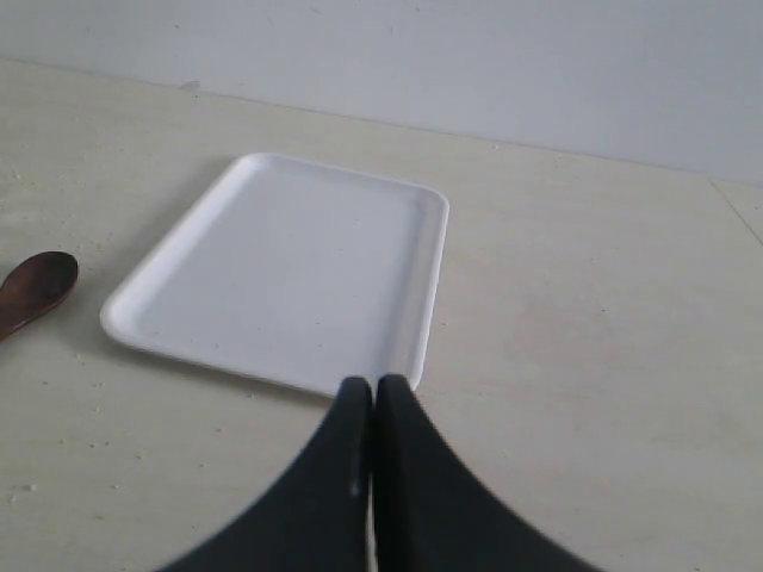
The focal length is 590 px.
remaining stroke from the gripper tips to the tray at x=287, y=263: 30.0 cm.
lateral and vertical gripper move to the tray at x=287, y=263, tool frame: Left by 6.3 cm, then down by 8.0 cm.
